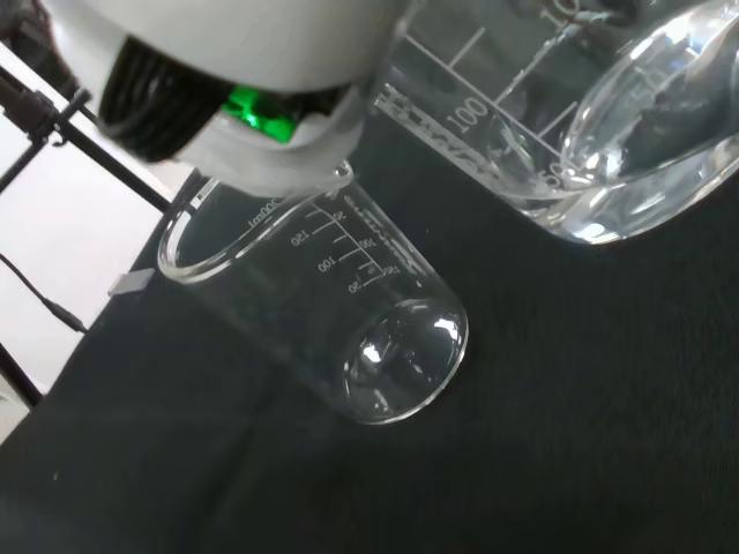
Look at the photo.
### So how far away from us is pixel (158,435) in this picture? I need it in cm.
34.5 cm.

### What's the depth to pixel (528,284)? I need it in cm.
26.0 cm.

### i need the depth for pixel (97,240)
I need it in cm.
224.4 cm.

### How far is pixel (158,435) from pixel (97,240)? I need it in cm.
205.7 cm.

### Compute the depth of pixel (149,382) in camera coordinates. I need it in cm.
38.6 cm.

